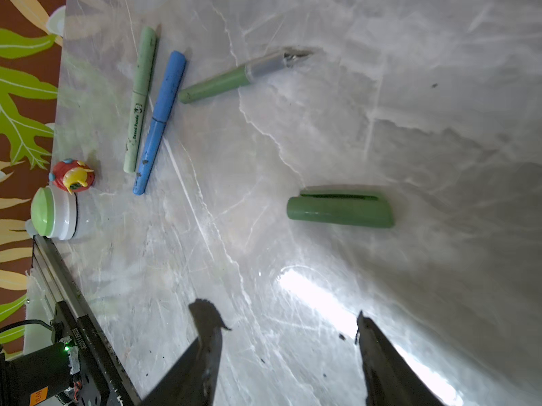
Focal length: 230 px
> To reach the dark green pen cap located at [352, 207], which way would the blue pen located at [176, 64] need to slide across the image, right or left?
right
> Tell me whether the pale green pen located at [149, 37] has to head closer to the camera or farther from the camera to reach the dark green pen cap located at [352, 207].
closer
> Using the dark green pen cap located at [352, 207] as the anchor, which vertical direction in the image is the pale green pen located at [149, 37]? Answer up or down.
up
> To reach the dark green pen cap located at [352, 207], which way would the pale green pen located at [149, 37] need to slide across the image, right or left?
right
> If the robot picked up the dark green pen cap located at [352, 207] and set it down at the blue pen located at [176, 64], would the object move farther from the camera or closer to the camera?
farther
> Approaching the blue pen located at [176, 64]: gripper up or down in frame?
up
